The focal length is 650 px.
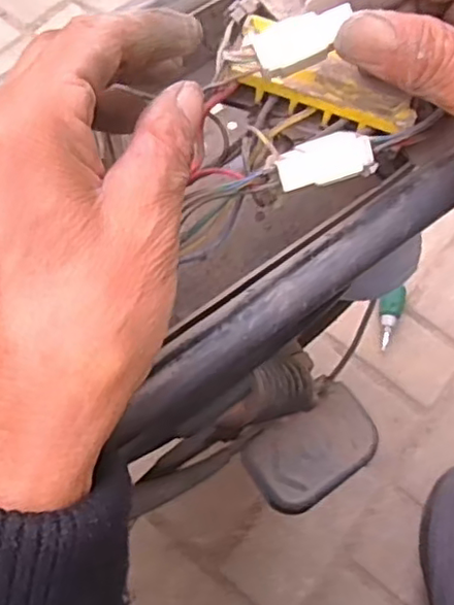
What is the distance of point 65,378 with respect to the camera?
0.157 metres

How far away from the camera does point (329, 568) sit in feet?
2.470

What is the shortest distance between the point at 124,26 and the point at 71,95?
3.8cm

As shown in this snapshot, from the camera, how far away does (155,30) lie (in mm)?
201

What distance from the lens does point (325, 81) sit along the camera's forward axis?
0.252m

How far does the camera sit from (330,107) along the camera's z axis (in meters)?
0.249

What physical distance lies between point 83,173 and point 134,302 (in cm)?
3.7

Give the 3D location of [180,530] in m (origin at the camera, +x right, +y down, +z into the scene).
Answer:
(-0.053, 0.252, 0.741)

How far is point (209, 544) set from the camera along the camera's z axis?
74.2cm

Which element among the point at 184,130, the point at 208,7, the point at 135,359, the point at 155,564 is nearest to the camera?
the point at 135,359

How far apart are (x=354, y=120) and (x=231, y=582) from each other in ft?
2.014

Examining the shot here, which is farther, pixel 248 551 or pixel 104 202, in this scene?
pixel 248 551

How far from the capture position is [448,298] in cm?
86.5

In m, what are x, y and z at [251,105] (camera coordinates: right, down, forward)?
(0.010, -0.080, 0.260)

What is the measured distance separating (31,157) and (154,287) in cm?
4.6

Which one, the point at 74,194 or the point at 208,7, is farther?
the point at 208,7

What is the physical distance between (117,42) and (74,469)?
4.76 inches

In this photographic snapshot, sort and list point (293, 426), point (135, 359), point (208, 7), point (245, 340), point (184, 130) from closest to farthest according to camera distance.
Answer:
point (135, 359), point (184, 130), point (245, 340), point (208, 7), point (293, 426)

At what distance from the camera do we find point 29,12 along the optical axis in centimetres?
101.3

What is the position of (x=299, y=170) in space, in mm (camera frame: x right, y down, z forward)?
(26, -48, 234)

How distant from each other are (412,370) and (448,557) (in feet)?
0.727

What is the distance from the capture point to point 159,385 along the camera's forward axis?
0.239 metres

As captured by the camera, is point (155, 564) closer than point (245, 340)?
No
